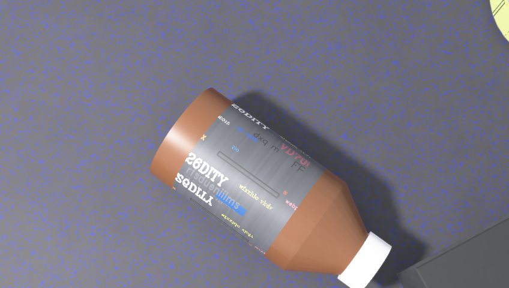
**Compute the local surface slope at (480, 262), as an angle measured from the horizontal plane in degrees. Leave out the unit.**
0

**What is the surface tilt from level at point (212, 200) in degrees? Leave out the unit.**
52

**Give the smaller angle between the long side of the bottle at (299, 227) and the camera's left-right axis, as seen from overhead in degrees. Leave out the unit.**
36

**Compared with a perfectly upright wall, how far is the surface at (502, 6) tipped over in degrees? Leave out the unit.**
0

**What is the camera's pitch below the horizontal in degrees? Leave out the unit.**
78

